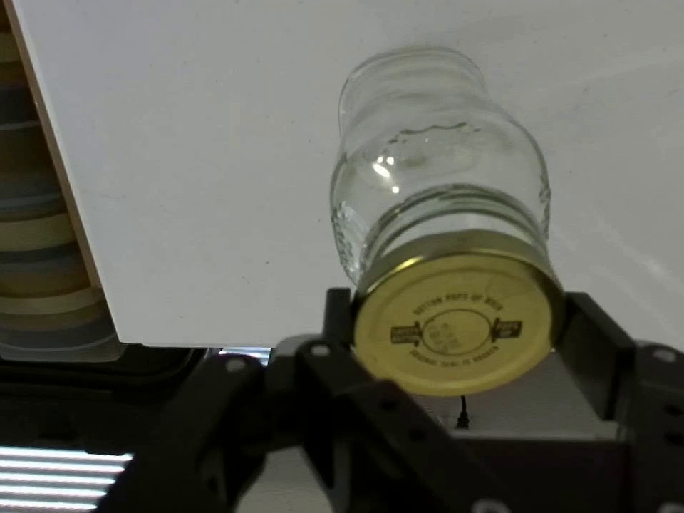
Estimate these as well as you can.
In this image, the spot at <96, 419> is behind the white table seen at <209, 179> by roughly 426 mm.
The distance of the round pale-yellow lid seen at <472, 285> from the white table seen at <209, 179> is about 226 mm.
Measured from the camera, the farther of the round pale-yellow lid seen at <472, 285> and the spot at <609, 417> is the round pale-yellow lid seen at <472, 285>.
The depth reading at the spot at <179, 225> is 354 mm.
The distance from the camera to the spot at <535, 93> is 298 mm.
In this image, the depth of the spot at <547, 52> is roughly 285 mm.
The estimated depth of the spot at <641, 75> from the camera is 290 mm.
